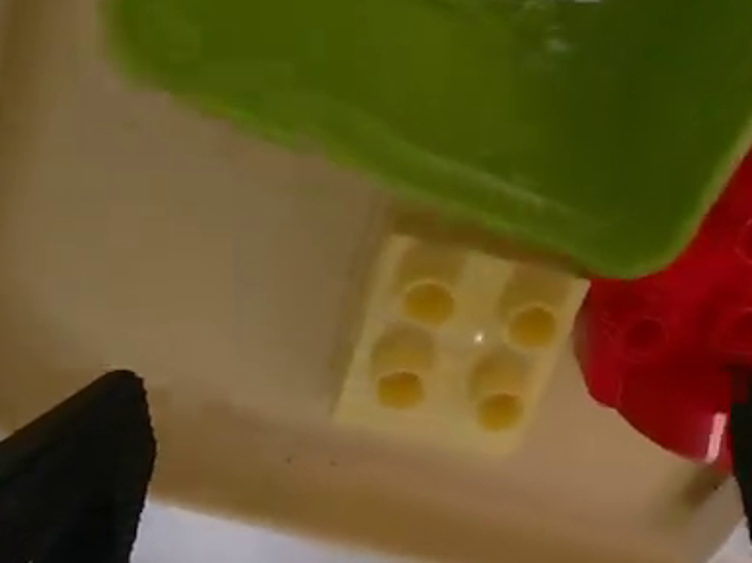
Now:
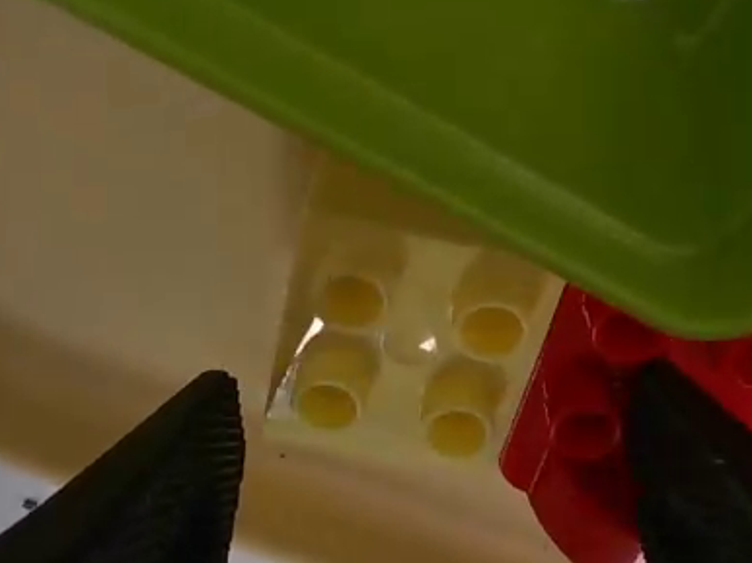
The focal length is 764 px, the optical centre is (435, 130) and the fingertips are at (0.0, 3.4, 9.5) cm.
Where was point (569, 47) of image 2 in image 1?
[519, 93]
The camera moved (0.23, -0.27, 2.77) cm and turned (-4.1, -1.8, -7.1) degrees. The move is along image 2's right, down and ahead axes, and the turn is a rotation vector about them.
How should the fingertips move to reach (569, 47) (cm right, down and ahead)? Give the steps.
Same point in image 1: (519, 93)
Lens distortion: small
Corrected for the turn = (519, 93) rotated by (4.1, 1.8, 7.1) degrees = (551, 50)
Shift in x = 551 - 569 = -18 px
Pixels from centre = 551 - 435 = 116 px
Depth = (focal length × move right - pixels from centre × move ahead) / shift = (764 × 0.23 - 116 × 2.77) / (-18) = (175.72 - 321.32) / (-18) = -145.6 / (-18) = 8.1 cm
Right of the camera = (x - centre x) × depth / focal length = (569 - 435) × 8.1 / 764 = 1.4 cm
Down from the camera = (y - centre y) × depth / focal length = (47 - 130) × 8.1 / 764 = -0.9 cm
From the fingertips = (right, down, depth) - fingertips = (1.4, -0.9, 8.1) - (0.0, 3.4, 9.5) = (1.4, -4.3, -1.4) cm
Between the fingers? no
